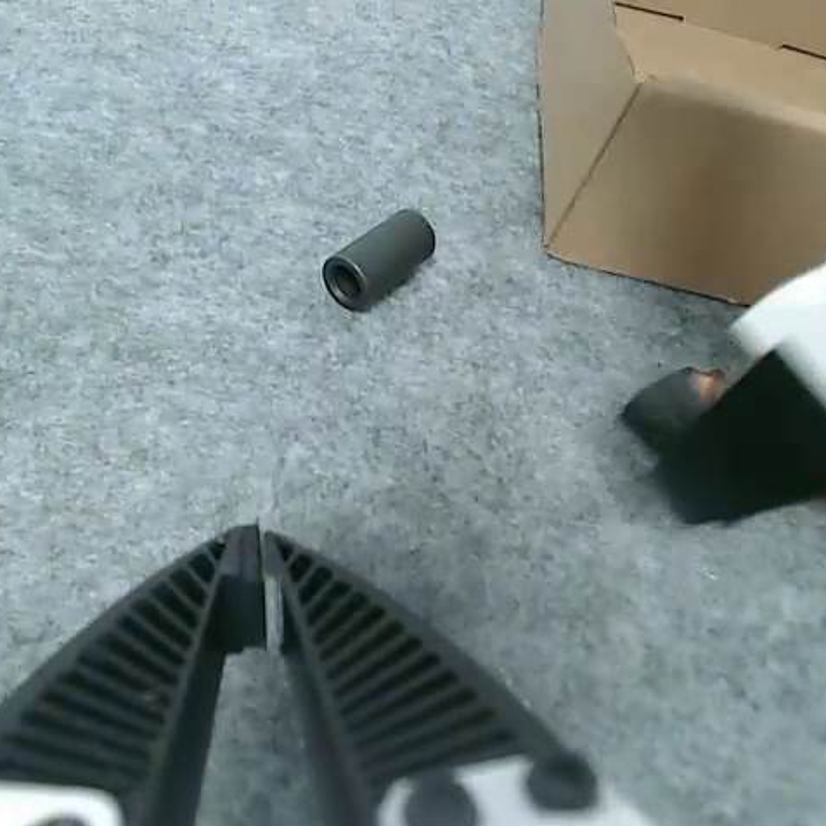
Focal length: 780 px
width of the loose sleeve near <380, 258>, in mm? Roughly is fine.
15 mm.
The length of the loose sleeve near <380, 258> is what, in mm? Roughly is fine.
32 mm.
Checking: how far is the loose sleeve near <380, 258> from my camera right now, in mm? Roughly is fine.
190 mm.
